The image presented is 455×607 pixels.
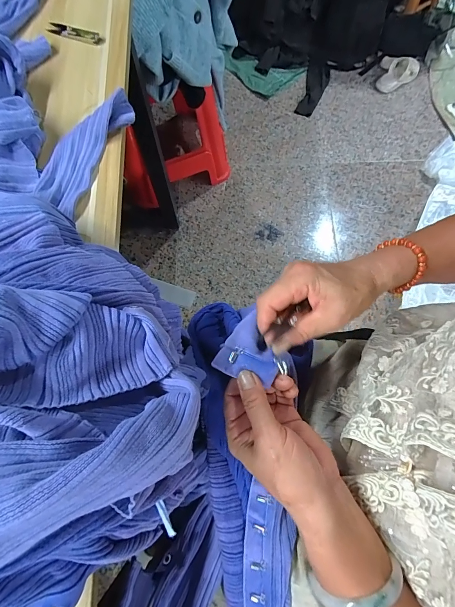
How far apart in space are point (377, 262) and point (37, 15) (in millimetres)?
681

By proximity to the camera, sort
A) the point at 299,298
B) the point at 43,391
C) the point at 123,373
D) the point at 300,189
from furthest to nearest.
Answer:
the point at 300,189 > the point at 299,298 > the point at 123,373 > the point at 43,391

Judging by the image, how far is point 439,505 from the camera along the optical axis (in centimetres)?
20.5

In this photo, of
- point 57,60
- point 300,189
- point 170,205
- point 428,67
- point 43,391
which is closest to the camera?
point 43,391

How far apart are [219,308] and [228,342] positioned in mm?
132

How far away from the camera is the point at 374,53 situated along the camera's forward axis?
1441 mm

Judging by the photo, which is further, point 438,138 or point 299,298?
point 438,138

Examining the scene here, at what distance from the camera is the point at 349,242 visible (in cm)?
118.5

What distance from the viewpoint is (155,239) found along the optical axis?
1191 mm

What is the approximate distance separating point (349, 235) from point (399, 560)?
1.112 metres

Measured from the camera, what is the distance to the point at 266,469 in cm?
23.4

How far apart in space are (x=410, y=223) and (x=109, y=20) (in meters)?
1.165

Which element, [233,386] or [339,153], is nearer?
[233,386]

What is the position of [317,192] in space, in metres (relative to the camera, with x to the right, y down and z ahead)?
(0.365, -0.452, 1.252)

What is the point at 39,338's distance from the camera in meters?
0.190

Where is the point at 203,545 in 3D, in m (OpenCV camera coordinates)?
(-0.030, 0.301, 0.385)

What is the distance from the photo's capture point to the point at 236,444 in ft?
0.856

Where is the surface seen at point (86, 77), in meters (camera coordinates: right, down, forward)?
(-0.220, -0.354, 0.483)

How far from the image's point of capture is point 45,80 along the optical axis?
475 mm

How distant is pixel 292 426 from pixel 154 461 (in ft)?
0.491

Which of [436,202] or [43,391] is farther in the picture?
[436,202]

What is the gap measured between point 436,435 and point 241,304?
909 millimetres

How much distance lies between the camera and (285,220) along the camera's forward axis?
1218mm
